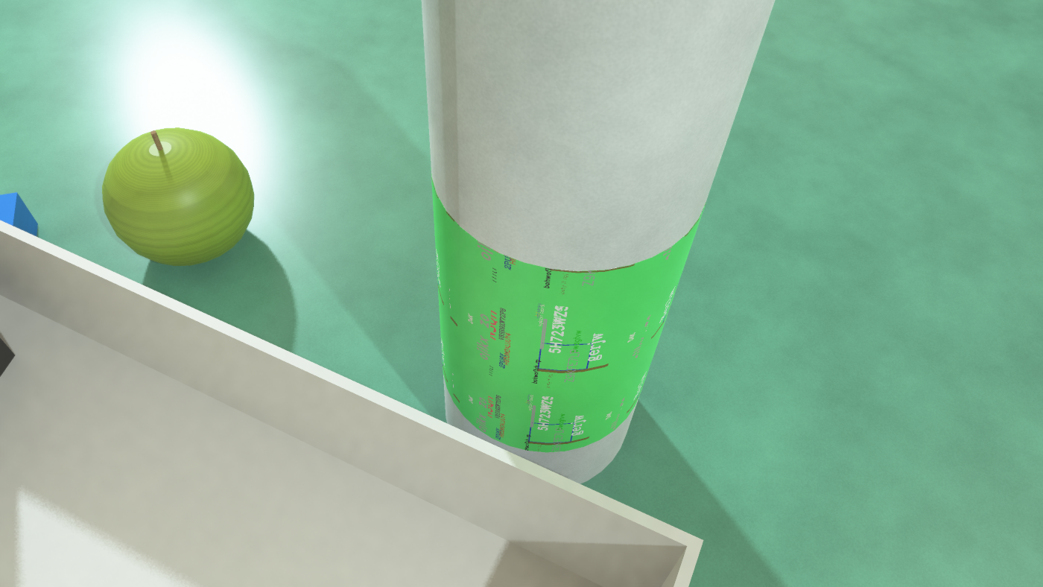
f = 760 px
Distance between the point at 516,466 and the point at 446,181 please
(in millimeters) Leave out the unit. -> 105
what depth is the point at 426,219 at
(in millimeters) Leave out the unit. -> 435
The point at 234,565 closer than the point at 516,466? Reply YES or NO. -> NO
